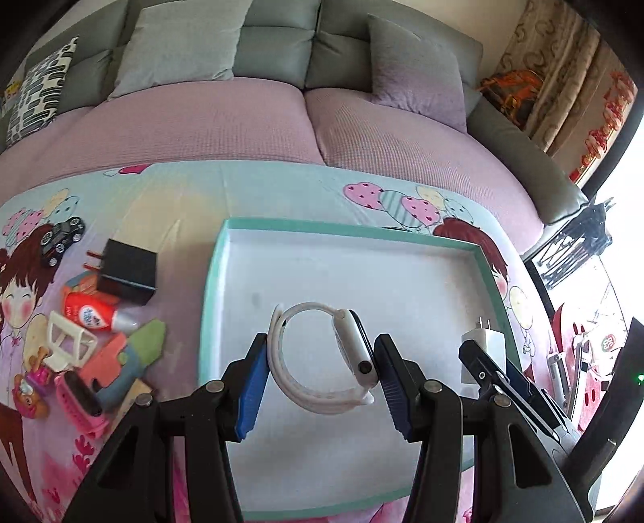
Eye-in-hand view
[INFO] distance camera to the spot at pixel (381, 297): 9 in
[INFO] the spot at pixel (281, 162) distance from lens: 12 in
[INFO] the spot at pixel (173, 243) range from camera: 8 in
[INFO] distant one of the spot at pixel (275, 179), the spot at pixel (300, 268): The spot at pixel (275, 179)
